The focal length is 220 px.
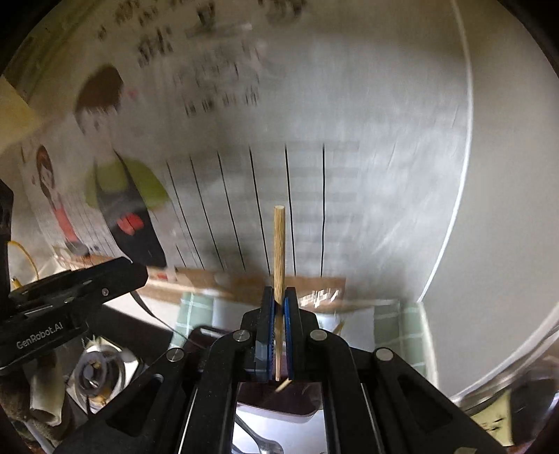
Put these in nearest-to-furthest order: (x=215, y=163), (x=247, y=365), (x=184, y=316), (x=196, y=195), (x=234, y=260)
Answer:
(x=247, y=365) → (x=215, y=163) → (x=196, y=195) → (x=234, y=260) → (x=184, y=316)

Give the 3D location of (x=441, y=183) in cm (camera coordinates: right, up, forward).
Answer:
(19.9, 6.6, 20.2)

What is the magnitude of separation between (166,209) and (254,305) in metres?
0.222

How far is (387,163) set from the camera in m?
0.208

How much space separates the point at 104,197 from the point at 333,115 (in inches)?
16.63

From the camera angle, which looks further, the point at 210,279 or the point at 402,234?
the point at 210,279

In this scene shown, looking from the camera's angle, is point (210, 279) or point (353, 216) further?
point (210, 279)

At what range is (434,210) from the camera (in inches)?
8.80

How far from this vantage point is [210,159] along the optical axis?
24.4cm

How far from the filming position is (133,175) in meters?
0.275

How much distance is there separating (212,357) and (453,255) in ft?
1.007

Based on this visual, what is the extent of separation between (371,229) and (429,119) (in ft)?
0.518

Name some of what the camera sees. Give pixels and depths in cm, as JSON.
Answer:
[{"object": "thin round wooden chopstick", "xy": [278, 244], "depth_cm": 11.3}]

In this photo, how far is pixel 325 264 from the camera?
30.8cm

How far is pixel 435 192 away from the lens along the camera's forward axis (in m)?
0.211

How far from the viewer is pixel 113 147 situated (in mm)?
250

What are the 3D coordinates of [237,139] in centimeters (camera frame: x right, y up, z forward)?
(-4.7, 11.1, 22.5)

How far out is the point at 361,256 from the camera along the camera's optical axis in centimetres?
28.8
